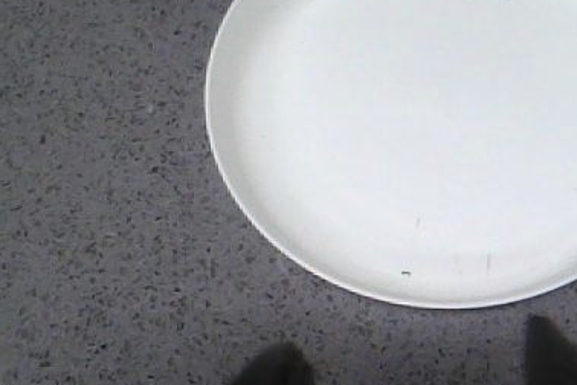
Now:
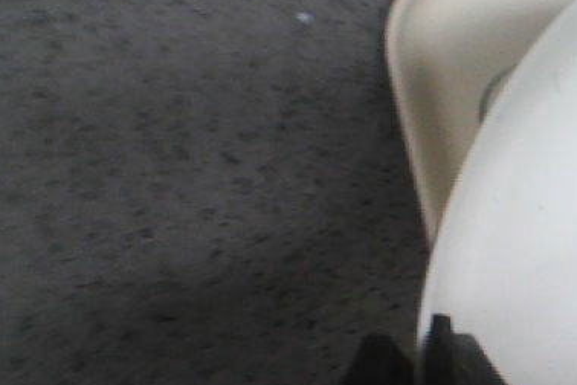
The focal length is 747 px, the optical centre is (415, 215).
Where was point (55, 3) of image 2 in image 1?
out of view
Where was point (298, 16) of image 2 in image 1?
out of view
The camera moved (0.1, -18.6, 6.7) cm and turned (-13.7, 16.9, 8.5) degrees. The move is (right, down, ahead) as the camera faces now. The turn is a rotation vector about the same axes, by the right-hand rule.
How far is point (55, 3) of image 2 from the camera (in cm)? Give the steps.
Same point in image 1: out of view, so can't triangulate
Estimated depth ≈ 22.9 cm
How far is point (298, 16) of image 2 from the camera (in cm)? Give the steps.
Same point in image 1: out of view, so can't triangulate
Estimated depth ≈ 24.4 cm
